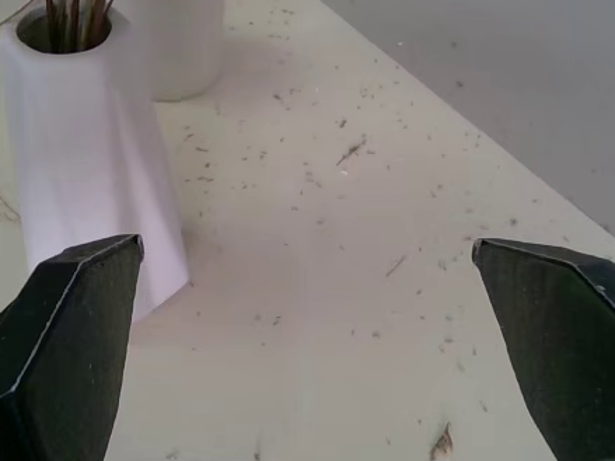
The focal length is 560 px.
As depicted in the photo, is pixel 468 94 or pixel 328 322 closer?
pixel 328 322

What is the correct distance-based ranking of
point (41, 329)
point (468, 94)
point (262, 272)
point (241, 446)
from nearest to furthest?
point (41, 329), point (241, 446), point (262, 272), point (468, 94)

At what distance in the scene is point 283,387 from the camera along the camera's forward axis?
0.882ft

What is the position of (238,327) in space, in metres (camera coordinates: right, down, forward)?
(-0.035, 0.049, 0.281)

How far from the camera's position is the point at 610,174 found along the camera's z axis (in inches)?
16.23

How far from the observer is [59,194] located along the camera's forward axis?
0.662 feet

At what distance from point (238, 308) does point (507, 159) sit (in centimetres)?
22.9

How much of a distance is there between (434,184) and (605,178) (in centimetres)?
13.4

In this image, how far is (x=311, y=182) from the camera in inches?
13.81

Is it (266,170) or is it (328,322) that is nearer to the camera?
(328,322)

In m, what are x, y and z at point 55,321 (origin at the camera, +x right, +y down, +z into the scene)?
(-0.031, 0.011, 0.066)

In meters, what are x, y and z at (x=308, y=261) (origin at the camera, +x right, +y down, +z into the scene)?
(0.000, 0.017, 0.314)

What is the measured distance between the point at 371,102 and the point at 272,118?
0.08m

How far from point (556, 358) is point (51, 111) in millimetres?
164

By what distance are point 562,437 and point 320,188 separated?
27.3 cm

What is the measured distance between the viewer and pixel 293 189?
1.127 ft

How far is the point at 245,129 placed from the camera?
0.37 m

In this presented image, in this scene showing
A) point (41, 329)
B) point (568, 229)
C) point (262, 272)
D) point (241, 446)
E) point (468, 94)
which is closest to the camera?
point (41, 329)

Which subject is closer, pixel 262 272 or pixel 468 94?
pixel 262 272

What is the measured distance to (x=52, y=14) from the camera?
0.572ft

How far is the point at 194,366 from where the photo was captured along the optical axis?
265 mm

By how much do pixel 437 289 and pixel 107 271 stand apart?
0.26 metres

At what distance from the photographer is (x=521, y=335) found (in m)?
0.09
